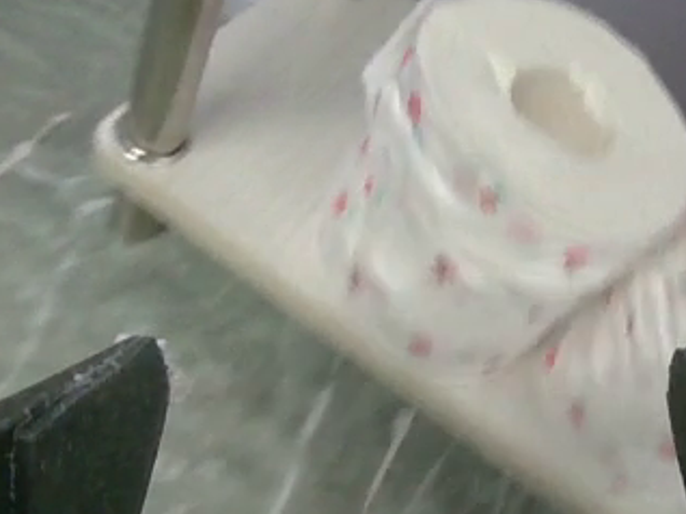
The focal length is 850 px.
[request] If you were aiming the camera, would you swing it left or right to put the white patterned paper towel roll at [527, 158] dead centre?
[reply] Right.
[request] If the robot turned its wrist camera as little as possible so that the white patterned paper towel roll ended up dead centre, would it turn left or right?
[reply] Right.
